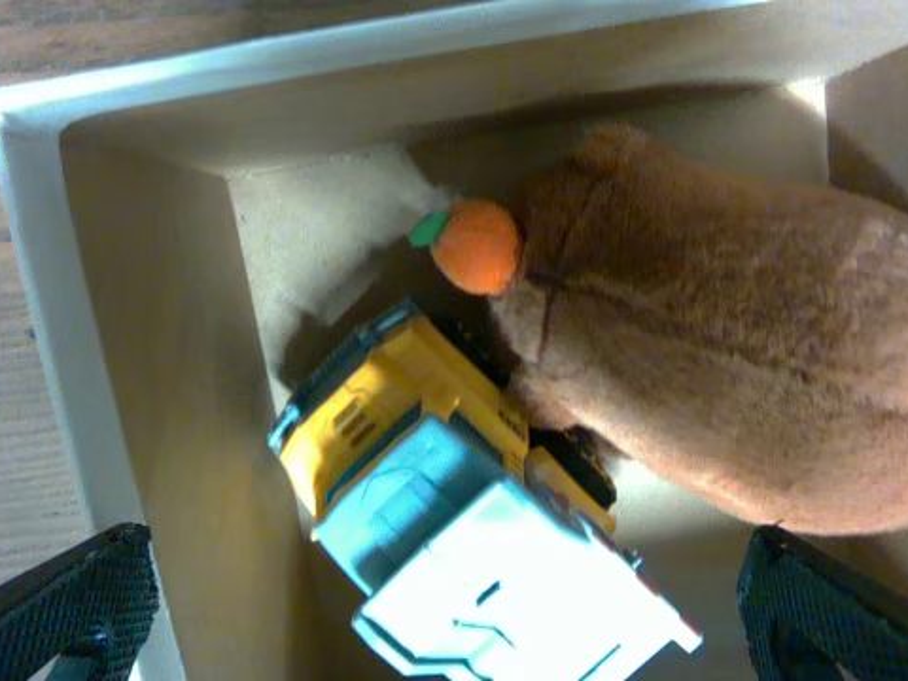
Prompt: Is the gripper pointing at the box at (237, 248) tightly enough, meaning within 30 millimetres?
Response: no

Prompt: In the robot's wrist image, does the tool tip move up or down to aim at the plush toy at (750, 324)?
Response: up

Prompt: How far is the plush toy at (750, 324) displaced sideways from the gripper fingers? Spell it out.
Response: fifty-seven millimetres to the right

